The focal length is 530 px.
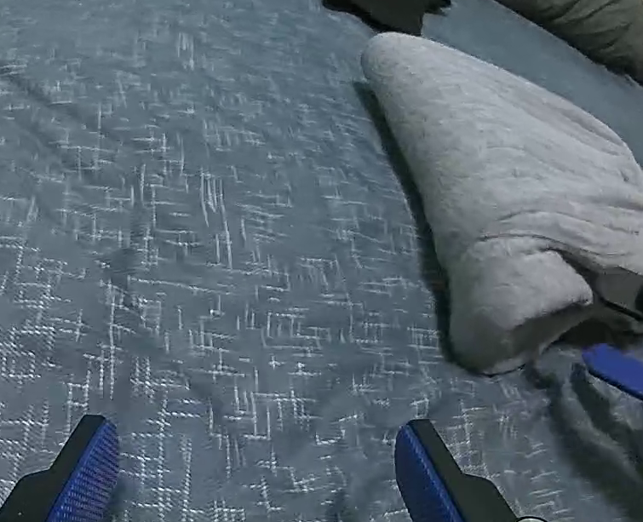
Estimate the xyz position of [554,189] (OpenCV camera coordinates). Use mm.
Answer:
(117, -36, 241)

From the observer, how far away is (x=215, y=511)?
14.5 centimetres

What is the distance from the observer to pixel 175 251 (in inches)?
8.00

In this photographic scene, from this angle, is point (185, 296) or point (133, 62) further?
point (133, 62)

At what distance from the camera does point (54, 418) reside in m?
0.14

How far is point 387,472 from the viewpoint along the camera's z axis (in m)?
0.18

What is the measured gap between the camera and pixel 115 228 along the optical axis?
0.20m

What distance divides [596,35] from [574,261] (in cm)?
95.6

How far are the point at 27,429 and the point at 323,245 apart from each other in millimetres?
152

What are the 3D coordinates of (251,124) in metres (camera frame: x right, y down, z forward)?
(-0.038, -0.076, 0.281)

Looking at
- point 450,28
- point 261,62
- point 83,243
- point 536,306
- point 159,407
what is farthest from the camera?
point 450,28

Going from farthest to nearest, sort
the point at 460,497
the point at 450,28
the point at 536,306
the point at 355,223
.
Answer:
the point at 450,28
the point at 355,223
the point at 536,306
the point at 460,497

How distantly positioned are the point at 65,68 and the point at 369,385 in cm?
22.9

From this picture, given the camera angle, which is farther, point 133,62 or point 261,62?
point 261,62

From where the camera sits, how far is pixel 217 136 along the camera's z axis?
26.1cm

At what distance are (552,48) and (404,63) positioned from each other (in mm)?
704

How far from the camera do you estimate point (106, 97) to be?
0.811 feet

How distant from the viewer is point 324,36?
421mm

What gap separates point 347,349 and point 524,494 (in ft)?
0.34

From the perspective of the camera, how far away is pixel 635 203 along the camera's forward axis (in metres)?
0.26

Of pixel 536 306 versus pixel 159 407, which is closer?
pixel 159 407

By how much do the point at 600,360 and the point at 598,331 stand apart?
0.206ft

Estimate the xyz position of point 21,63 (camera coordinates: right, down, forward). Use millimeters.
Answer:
(-162, -112, 239)
